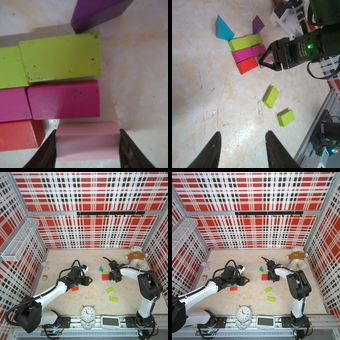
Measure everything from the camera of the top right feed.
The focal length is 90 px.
**Question:** My fingers vs the purple wooden wedge at x=257, y=24: how far apart, left to right in mm? Positive means right.
**Answer:** 47

**Question:** For the gripper to line up with the purple wooden wedge at x=257, y=24, what vertical move in the end effector's frame is needed in mm? Use signs: + is up.
**Answer:** 107

**Question:** How far should the end effector advance along its axis to be level with the purple wooden wedge at x=257, y=24 in mm?
**Answer:** 288

